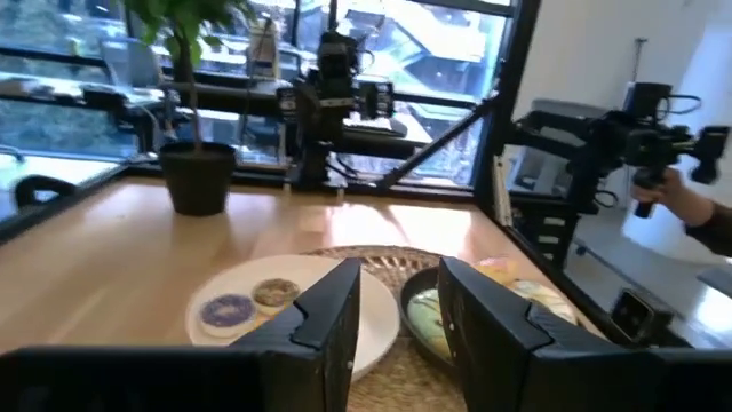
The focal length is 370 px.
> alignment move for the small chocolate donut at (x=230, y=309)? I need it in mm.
Move 133 millimeters to the left and 137 millimeters down.
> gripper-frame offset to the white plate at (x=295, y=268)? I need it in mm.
In the end effector's own frame, reaching the white plate at (x=295, y=268) takes a move of 94 millimeters to the left, 148 millimeters down and 271 millimeters forward.
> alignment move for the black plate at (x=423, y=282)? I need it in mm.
Move 48 millimeters to the right and 155 millimeters down.
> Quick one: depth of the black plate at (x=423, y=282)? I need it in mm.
About 402 millimeters.
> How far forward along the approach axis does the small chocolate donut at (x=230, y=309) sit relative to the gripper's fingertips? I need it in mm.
177 millimeters from the fingertips.
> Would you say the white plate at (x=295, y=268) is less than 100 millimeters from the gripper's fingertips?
No
